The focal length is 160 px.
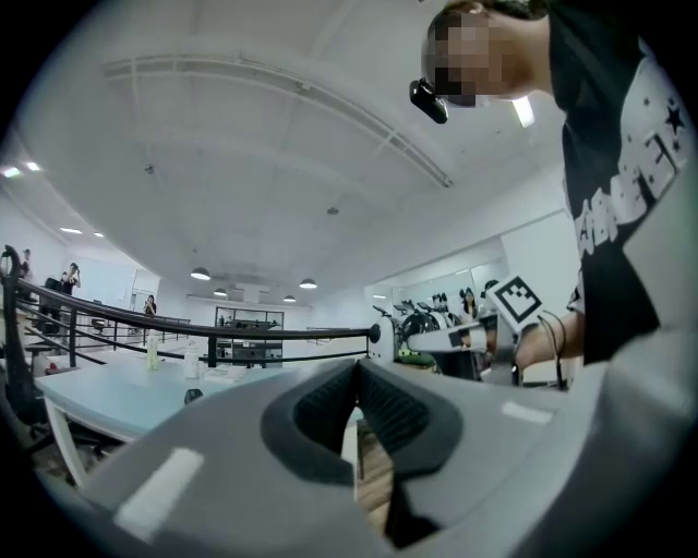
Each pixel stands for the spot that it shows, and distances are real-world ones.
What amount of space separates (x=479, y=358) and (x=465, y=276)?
15.952 feet

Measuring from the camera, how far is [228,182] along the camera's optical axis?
2454 mm

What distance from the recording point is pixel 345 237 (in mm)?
4689

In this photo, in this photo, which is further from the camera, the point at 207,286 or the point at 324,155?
the point at 207,286

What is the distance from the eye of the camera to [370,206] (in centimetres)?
353.8

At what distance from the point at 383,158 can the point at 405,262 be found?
81.21 inches

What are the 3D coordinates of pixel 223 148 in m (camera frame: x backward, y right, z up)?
(-1.798, -2.068, 2.083)

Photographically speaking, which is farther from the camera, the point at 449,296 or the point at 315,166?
the point at 449,296

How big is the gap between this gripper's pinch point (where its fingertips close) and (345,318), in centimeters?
543.7

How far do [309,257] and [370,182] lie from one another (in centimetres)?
348.8

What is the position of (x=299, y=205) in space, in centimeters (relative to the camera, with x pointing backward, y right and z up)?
(-336.3, -117.8, 162.7)

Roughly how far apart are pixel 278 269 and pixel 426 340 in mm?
6791

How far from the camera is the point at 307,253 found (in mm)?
5366

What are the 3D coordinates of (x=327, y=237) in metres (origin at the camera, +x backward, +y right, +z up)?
(-4.622, -0.720, 1.209)

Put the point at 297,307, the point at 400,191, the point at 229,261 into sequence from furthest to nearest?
the point at 297,307 → the point at 229,261 → the point at 400,191

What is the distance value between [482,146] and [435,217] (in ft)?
4.992

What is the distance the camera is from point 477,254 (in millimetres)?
3147

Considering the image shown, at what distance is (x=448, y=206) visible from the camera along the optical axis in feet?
8.739

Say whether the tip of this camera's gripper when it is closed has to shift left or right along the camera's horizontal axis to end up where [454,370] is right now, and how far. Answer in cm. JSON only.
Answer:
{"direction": "right", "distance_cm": 14.5}

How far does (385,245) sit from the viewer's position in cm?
392.4

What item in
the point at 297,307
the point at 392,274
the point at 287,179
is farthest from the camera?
the point at 297,307

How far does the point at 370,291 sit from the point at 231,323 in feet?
18.591

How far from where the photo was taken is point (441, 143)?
1.884m

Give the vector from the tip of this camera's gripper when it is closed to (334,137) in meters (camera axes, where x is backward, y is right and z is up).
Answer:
(-1.892, -0.283, 2.160)

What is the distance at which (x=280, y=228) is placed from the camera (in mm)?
4044

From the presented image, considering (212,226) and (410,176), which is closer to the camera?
(410,176)

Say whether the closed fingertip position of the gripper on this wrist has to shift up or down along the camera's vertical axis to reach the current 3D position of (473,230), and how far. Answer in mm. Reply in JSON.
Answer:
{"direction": "up", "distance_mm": 854}
